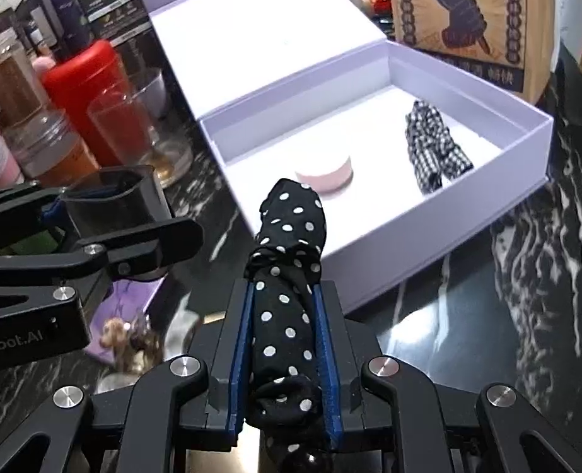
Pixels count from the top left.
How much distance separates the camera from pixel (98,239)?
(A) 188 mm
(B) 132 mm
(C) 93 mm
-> B
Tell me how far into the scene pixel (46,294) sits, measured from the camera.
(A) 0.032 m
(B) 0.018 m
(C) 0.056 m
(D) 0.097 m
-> D
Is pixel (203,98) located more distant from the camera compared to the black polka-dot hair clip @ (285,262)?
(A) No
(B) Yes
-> B
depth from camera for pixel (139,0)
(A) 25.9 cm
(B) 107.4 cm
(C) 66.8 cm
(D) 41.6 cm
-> D
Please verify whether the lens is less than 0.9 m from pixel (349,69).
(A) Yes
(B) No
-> A
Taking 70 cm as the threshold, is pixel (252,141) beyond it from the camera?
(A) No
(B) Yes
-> A
